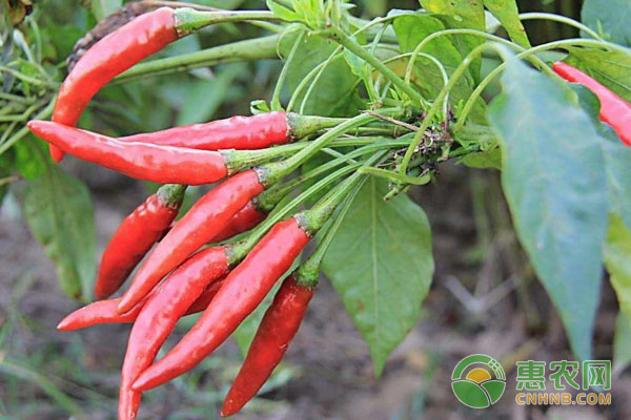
depth check: the red chili pepper at 137,156 vs the chili plant leaf at 554,192, which is farther
red chili pepper
Estimate how far from the lens the spot at pixel 442,3 is. (in cm) Leave out the unit.
42.7
I'd like the distance from the camera to the spot at pixel 29,74. (in cm) Leave out the unit.
51.5
Checking: how far is the chili plant leaf at 554,192 from the red chili pepper at 137,156? (in cm) Leave out the unit.
13.8
